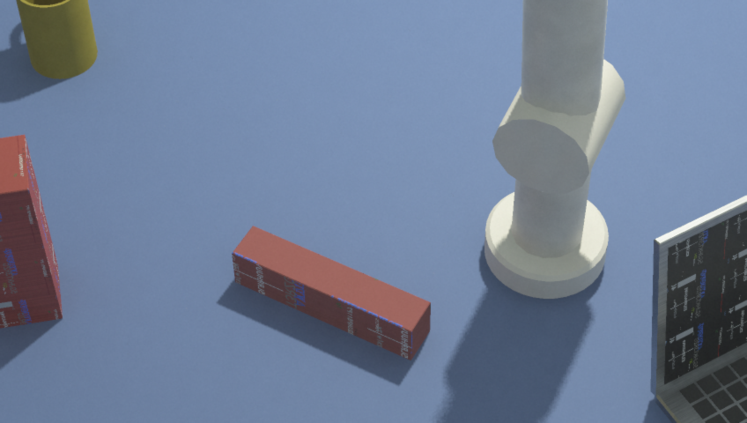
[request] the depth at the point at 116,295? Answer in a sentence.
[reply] The distance from the camera to the point at 116,295 is 1.58 meters.
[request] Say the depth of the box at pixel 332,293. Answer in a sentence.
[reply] In camera coordinates, the box at pixel 332,293 has a depth of 1.52 meters.
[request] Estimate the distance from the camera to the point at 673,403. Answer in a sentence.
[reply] The point at 673,403 is at a depth of 1.49 meters.
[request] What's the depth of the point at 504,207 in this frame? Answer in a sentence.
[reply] The camera sees the point at 504,207 at a depth of 1.60 meters.
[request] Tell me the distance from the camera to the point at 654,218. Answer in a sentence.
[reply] The point at 654,218 appears at a camera distance of 1.64 meters.
